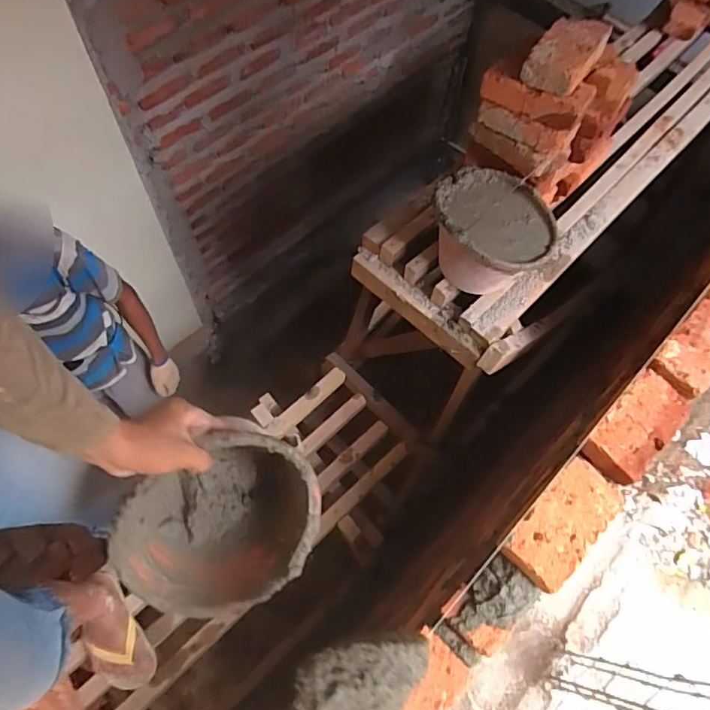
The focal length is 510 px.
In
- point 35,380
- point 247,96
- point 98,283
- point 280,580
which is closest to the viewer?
point 35,380

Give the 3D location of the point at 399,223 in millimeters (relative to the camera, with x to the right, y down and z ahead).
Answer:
(105, -306, 1208)

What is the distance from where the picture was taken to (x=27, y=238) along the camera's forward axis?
1.16 meters

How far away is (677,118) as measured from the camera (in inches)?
54.94

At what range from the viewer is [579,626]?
6.645ft

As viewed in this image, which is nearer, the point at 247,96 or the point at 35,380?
the point at 35,380

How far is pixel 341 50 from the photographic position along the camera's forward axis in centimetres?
194.5

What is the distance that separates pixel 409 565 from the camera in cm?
193.9

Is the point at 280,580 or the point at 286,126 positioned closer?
the point at 280,580

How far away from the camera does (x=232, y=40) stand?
1595 millimetres

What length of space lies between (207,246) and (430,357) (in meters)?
1.10

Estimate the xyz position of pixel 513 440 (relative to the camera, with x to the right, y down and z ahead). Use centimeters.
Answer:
(66.2, 35.8, 212.2)

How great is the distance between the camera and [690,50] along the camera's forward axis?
1625mm

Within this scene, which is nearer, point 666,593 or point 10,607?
point 10,607

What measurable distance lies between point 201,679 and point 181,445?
1848 mm

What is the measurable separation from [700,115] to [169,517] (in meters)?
1.66

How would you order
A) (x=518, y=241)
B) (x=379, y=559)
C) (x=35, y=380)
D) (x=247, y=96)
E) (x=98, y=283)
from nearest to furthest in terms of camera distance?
(x=35, y=380) → (x=518, y=241) → (x=98, y=283) → (x=247, y=96) → (x=379, y=559)

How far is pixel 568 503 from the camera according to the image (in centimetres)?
77.0

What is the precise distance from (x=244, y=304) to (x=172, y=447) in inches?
82.45

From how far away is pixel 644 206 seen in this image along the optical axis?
2.33 meters

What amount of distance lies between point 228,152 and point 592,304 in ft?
4.68

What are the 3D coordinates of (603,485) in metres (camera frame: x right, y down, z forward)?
(0.386, 0.203, 0.785)

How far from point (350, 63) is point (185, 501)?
189.6 centimetres
